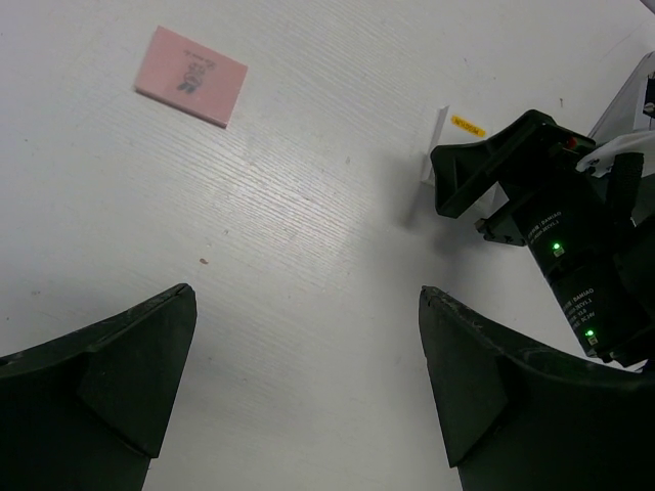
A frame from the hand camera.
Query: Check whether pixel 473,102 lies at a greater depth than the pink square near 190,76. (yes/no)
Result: yes
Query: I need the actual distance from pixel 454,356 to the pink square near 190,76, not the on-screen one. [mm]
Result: roughly 301 mm
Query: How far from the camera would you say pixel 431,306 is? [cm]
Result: roughly 13.0 cm
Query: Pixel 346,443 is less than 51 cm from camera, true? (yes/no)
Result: yes
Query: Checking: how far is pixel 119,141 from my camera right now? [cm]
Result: roughly 30.6 cm
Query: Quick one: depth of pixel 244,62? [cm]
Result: roughly 33.4 cm
